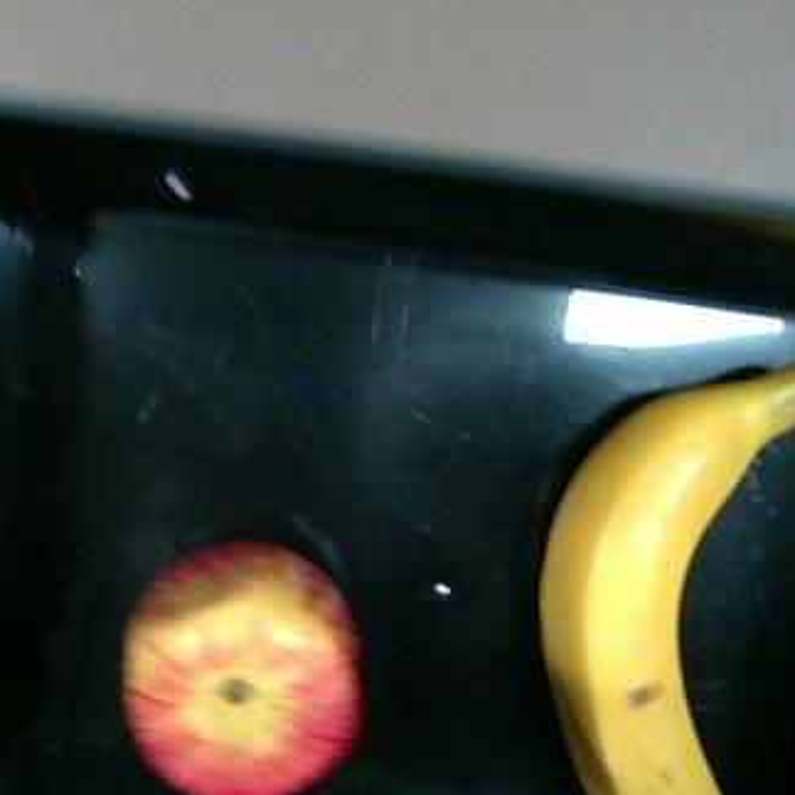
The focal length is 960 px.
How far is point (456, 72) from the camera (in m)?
0.292
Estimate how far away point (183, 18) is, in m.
0.294
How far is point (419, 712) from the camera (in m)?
0.328
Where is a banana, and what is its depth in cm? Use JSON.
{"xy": [643, 500], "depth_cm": 27.4}
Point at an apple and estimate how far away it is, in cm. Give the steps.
Location: (242, 648)
Opposite edges: (124, 675), (358, 675)
Span in pixels = 358 − 124 = 234 px
True span ≈ 6.5 cm
Depth = focal length × true span / span in pixels = 960 × 6.5 / 234 = 26.7 cm
